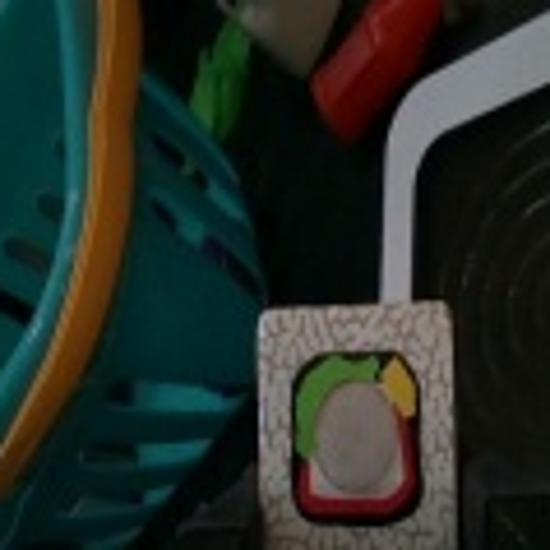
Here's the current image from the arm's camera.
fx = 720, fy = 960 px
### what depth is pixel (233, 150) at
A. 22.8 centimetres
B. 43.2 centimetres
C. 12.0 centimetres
B. 43.2 centimetres

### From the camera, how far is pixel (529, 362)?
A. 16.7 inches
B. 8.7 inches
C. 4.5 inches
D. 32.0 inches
B. 8.7 inches

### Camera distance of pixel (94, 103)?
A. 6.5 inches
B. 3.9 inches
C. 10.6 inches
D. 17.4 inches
C. 10.6 inches

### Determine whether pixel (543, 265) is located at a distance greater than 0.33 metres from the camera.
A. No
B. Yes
A. No

